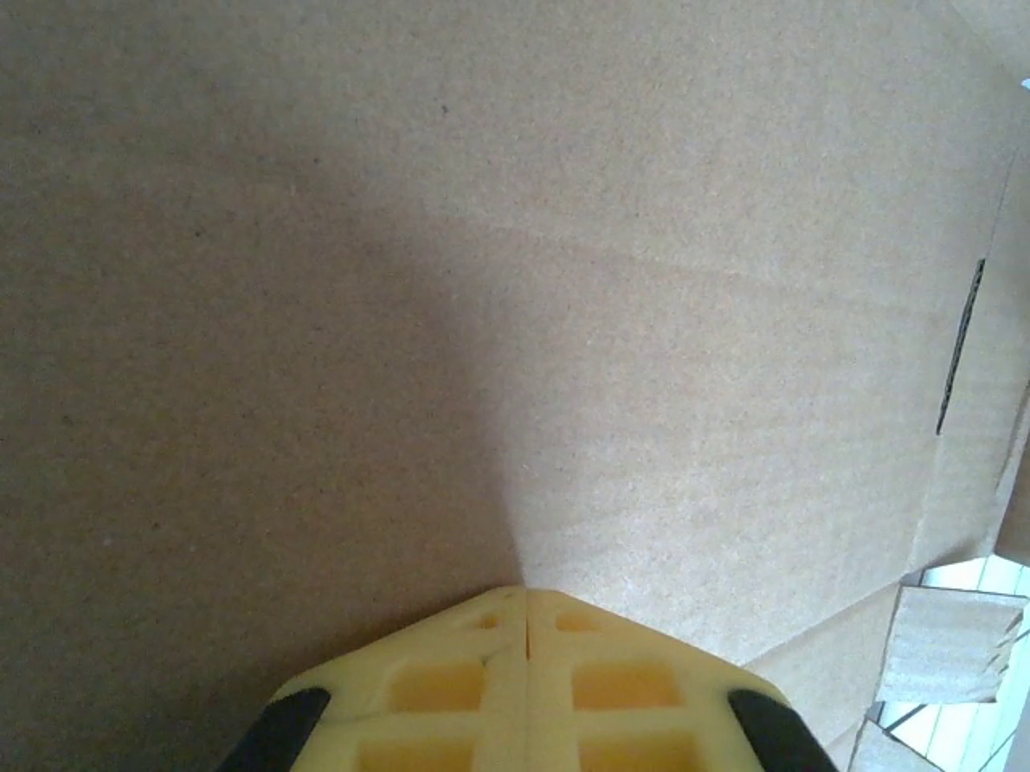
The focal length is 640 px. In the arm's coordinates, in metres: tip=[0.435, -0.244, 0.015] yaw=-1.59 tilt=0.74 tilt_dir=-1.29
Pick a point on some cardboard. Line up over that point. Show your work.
Cardboard: at (953, 636)
Spot straight below the gripper: (502, 608)
Error right in the image ≈ 0.224 m
Error up in the image ≈ -0.106 m
Image right, in the arm's axes = (cos(yaw), sin(yaw)) = (cos(-1.59), sin(-1.59)) = (-0.019, -1.000)
Image up, in the arm's axes = (-sin(yaw), cos(yaw)) = (1.000, -0.019)
Move = error right · image right + error up · image up = 0.224 · (-0.019, -1.000) + (-0.106) · (1.000, -0.019) = (-0.110, -0.222) m
Target = tip + move = (0.435, -0.244) + (-0.110, -0.222) = (0.325, -0.466) m
Length of the move = √((-0.110)² + (-0.222)²) = 0.248 m
Lined up to begin with (within 0.02 m)? 0.248 ≥ 0.02, so no
